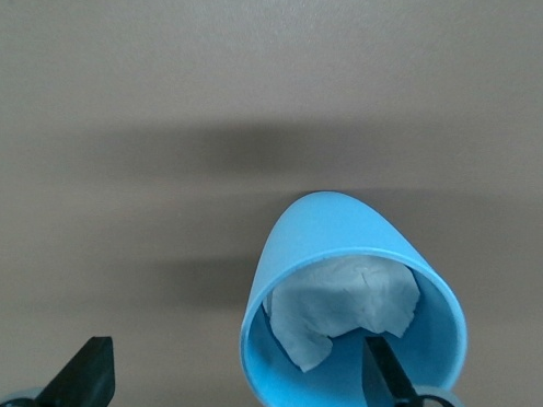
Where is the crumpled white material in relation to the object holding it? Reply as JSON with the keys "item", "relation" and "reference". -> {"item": "crumpled white material", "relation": "in", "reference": "blue cup"}
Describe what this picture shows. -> A blue cup with a crumpled white tissue or cloth inside lies tipped over on a plain greyish-beige surface, with dark gripper fingers at the bottom of the view.
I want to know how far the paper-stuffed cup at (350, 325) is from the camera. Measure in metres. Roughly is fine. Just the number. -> 0.20
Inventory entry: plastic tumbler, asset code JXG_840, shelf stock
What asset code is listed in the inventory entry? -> JXG_840
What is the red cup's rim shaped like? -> The cup is blue, not red, and its rim is round.
